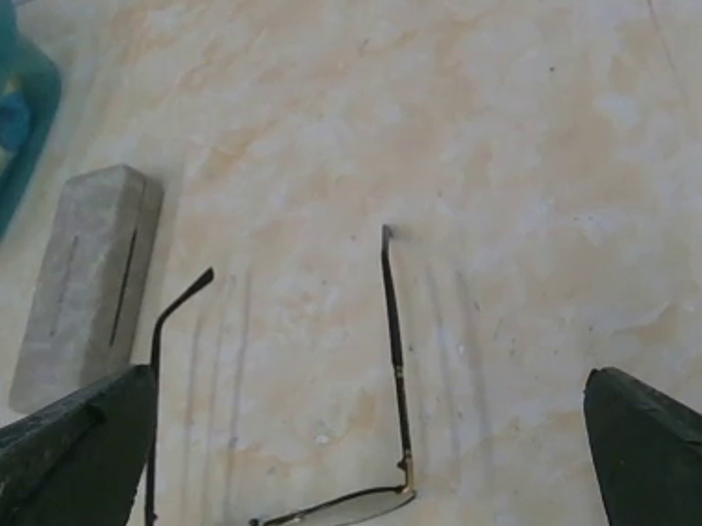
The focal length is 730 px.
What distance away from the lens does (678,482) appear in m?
0.100

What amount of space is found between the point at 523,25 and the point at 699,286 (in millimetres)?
173

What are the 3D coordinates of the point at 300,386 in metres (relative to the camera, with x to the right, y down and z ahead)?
(-0.025, 0.064, 0.375)

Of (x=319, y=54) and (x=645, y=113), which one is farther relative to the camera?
(x=319, y=54)

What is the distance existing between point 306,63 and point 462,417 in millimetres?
254

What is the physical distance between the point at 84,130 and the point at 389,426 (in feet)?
1.230

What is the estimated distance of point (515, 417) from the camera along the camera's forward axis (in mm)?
307

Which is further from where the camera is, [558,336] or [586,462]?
[558,336]

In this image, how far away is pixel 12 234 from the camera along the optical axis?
0.581m

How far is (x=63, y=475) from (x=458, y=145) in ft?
0.987

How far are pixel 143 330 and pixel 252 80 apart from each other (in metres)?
0.177

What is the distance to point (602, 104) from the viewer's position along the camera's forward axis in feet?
1.112

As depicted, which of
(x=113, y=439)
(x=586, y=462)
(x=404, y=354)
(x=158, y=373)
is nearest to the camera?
(x=113, y=439)

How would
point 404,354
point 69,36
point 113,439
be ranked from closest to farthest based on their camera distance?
point 113,439, point 404,354, point 69,36

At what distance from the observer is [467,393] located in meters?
0.324

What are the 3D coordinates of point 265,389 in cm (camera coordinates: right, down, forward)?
(-4.5, 6.8, 38.7)

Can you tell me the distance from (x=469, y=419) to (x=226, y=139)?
25.6cm

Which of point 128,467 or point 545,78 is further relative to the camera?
point 545,78

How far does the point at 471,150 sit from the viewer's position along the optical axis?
0.371 meters

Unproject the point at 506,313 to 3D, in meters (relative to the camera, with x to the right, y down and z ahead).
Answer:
(0.071, 0.023, 0.328)

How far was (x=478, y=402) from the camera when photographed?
1.048 ft

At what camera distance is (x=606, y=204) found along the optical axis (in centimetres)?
32.0

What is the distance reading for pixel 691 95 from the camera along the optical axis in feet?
1.037
